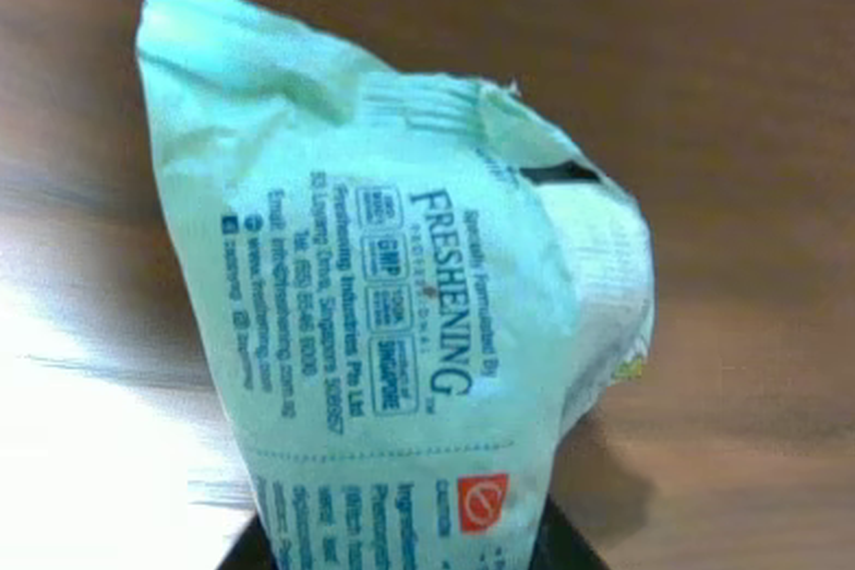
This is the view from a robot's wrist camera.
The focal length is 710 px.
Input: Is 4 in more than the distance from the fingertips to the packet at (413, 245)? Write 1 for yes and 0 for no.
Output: 1
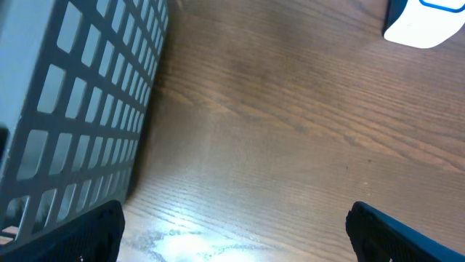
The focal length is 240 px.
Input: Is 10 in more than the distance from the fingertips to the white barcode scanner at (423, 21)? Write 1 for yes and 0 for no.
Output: 0
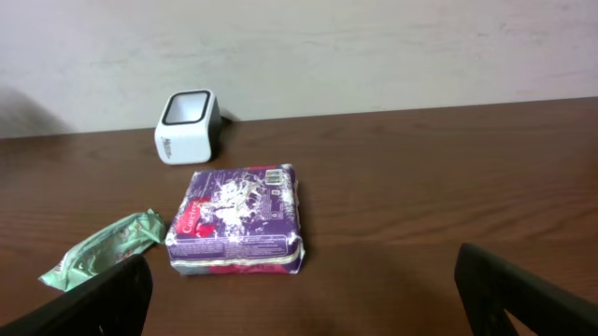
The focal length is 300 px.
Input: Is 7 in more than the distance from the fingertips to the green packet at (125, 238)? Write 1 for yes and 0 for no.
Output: 0
